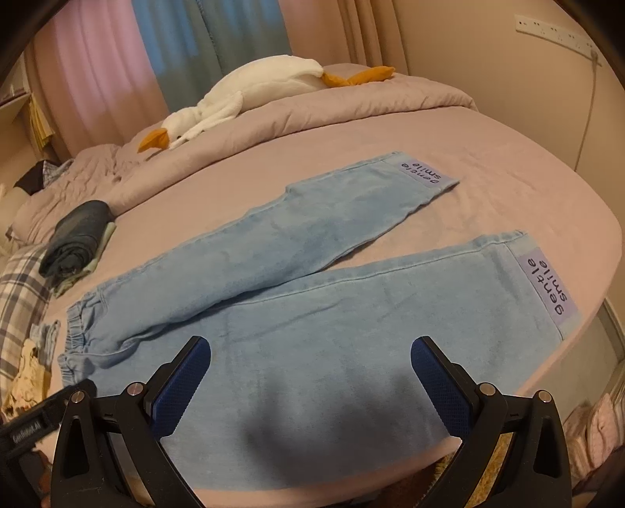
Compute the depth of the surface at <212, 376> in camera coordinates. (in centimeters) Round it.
19 centimeters
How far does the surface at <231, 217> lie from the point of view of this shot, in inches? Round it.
14 inches
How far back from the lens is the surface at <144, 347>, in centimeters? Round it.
22 centimeters
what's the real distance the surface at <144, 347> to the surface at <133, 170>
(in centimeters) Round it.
67 centimeters
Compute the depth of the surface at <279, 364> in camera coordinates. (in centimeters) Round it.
18 centimeters
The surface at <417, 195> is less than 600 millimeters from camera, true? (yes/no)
Yes
